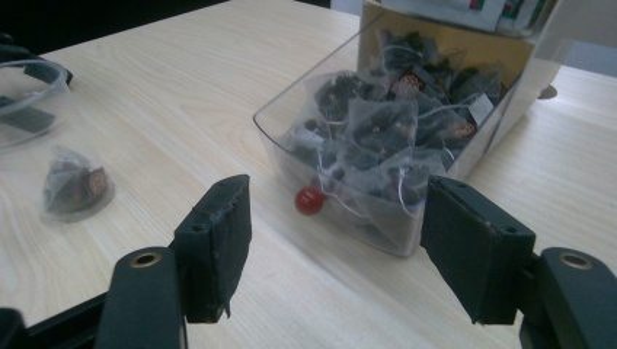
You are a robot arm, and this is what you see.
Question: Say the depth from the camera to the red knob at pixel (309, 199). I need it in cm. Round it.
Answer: The depth is 19 centimetres.

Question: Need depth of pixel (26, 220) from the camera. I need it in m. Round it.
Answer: Roughly 0.23 metres from the viewpoint.

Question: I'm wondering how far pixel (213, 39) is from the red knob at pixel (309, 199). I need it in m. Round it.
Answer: Approximately 0.38 metres.

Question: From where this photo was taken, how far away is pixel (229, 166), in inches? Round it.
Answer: That's 10 inches.

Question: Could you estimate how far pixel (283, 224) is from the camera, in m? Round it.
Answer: Looks like 0.22 metres.

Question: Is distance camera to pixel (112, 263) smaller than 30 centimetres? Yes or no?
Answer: yes

